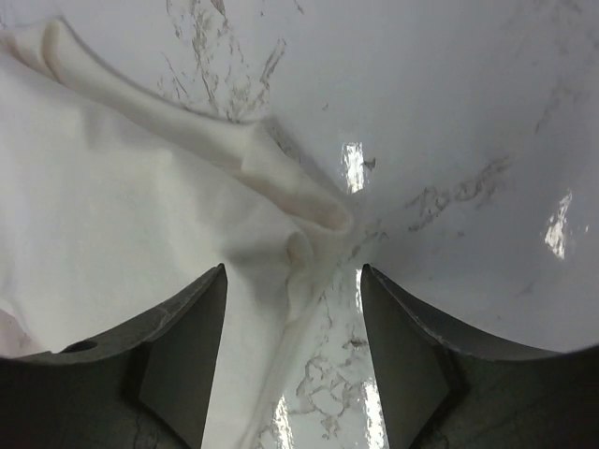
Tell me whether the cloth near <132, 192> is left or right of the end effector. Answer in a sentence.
Relative to my fingers, the cloth near <132, 192> is on my left.
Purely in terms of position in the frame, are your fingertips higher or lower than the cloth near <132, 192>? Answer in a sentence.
The fingertips are lower in the frame.
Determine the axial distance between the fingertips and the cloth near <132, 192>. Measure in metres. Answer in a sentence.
In the gripper's forward direction, the gap from the tips to the cloth near <132, 192> measures 0.050 m.
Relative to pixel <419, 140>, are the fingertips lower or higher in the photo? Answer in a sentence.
The fingertips are lower in the photo.
